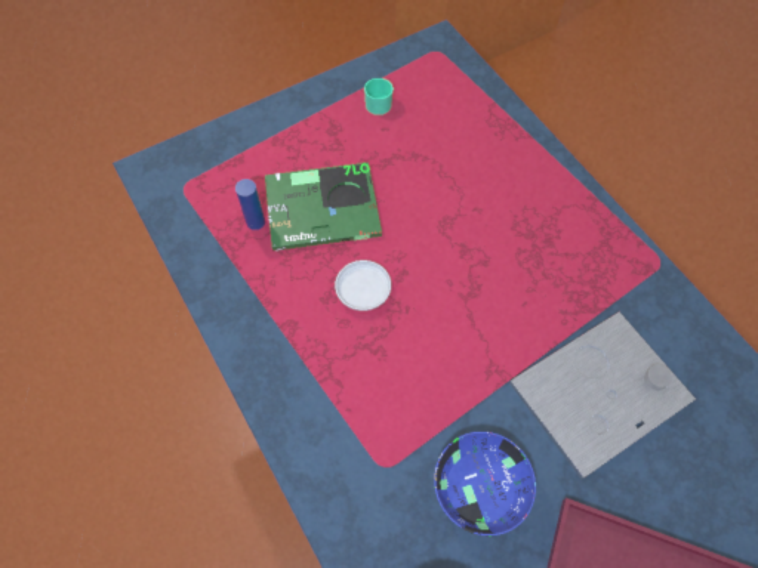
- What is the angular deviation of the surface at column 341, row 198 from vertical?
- Roughly 90°
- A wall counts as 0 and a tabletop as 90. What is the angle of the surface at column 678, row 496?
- Roughly 90°
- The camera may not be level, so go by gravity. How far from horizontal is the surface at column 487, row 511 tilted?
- Roughly 0°
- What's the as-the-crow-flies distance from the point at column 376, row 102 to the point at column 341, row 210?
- Roughly 6.8 in
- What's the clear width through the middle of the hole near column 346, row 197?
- Roughly 2.0 in
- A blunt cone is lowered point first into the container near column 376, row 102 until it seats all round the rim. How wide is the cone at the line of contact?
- Roughly 1.4 in
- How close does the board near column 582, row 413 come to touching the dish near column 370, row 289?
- Roughly 6.7 in
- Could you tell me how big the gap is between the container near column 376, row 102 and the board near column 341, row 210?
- Roughly 3.6 in
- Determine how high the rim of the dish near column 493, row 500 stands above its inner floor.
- Roughly 1.1 in
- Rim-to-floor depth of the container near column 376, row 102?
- Roughly 1.0 in
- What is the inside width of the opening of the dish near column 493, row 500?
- Roughly 3.9 in
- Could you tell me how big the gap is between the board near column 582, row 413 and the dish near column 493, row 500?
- Roughly 1.9 in
